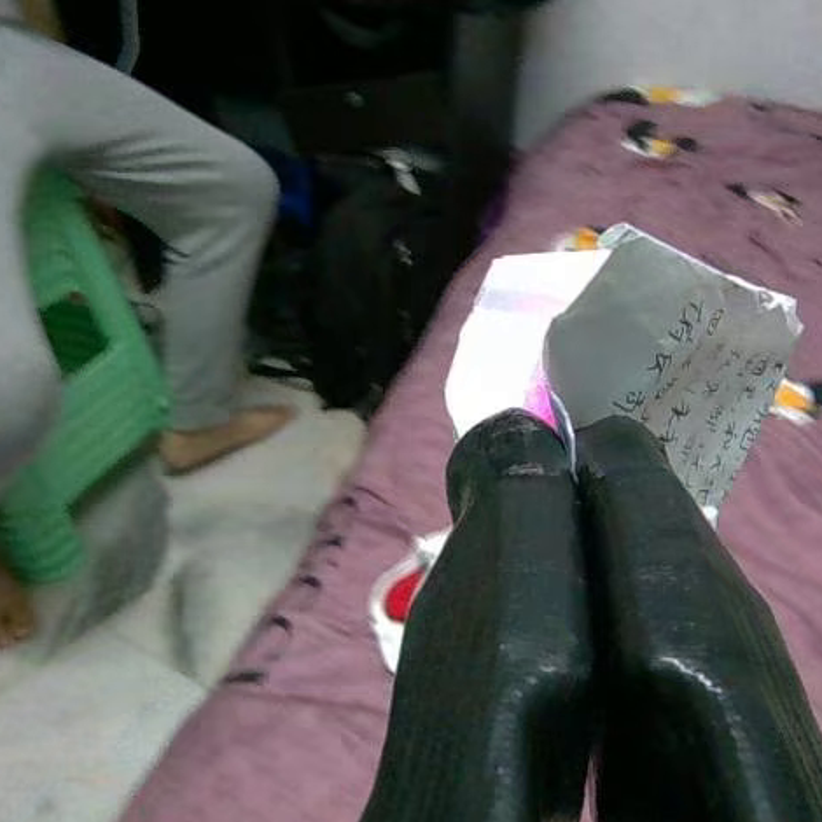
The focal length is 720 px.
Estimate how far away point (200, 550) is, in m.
1.032
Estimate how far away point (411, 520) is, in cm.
54.7
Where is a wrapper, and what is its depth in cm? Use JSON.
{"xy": [649, 359], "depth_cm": 12.2}
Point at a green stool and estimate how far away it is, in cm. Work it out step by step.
Position in the image: (81, 422)
Edges: (66, 578), (104, 242)
Size in pixels = √((104 − 66)² + (578 − 242)²) = 338 px
Real size ≈ 44.6 cm
Depth = focal length × real size ÷ size in pixels = 720 × 44.6 ÷ 338 = 95.0 cm
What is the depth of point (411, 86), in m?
1.047
